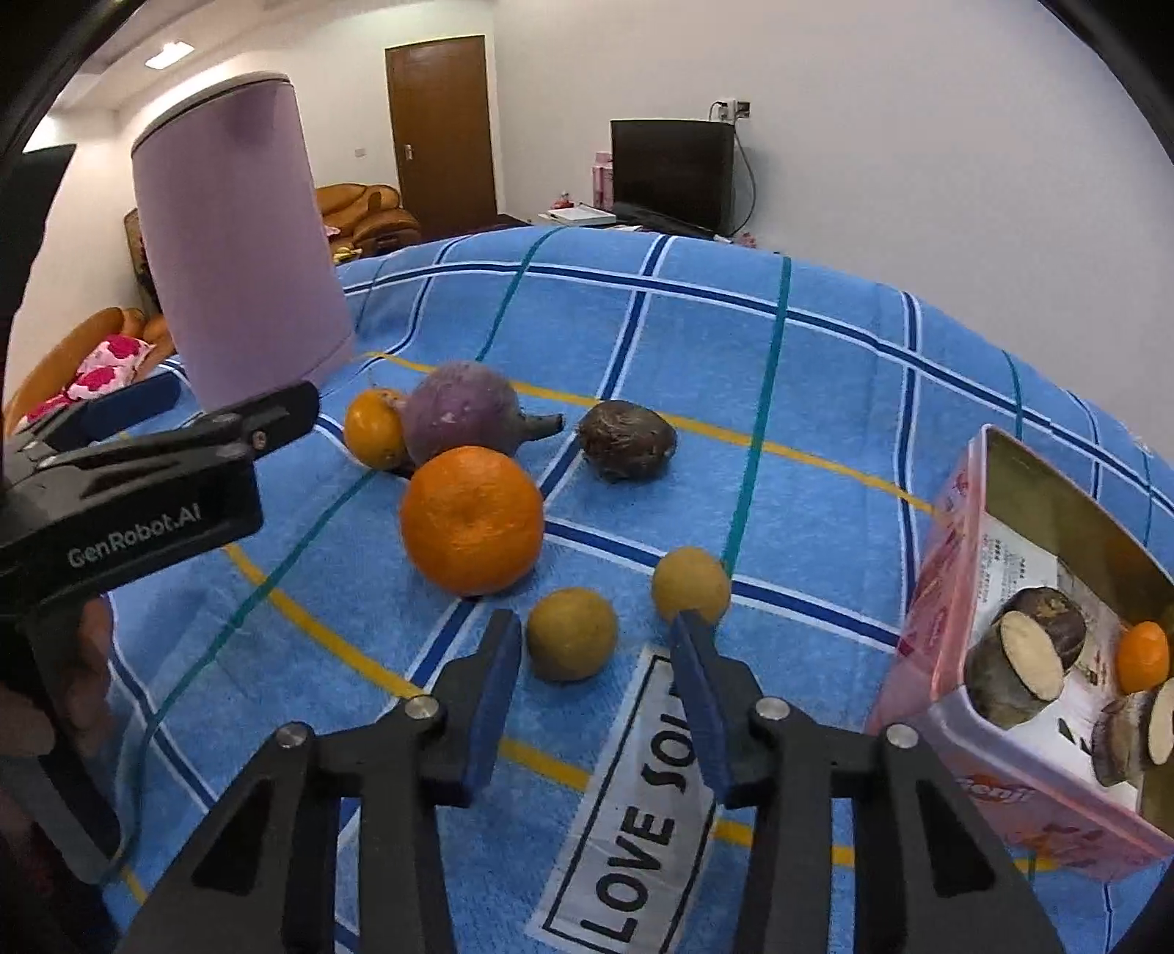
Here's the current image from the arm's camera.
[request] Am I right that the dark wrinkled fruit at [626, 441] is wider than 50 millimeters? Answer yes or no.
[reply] no
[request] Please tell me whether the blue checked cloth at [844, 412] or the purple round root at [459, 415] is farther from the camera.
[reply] blue checked cloth
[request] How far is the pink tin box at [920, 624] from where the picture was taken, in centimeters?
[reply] 11.7
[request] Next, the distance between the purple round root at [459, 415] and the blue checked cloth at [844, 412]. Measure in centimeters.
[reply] 18.0
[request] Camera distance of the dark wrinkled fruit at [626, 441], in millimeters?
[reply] 170
